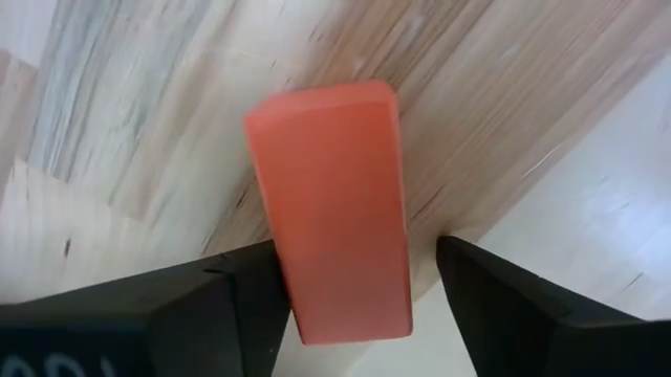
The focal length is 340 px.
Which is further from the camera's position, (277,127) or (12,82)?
(12,82)

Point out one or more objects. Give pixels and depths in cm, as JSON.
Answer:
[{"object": "red-orange bar", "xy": [333, 211], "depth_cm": 7.8}]

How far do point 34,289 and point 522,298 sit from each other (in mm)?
159

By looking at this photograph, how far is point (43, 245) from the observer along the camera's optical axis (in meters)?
0.116

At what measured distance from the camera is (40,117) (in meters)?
0.098

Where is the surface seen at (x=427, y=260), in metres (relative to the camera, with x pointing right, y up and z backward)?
(0.031, -0.024, -0.120)

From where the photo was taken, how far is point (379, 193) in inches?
3.04

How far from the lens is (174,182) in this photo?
0.107 metres

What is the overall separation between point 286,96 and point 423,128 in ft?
0.134

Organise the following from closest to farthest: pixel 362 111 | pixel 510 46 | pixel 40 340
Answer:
pixel 40 340, pixel 362 111, pixel 510 46

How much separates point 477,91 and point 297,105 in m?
0.054

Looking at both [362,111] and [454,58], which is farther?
[454,58]

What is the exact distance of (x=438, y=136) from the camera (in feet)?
0.333

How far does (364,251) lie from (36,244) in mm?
115

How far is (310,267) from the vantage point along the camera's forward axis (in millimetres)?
84

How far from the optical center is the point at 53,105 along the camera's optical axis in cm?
9.7

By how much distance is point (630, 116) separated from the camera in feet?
0.326

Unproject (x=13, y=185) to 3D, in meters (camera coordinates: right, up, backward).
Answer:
(-0.103, 0.002, -0.107)
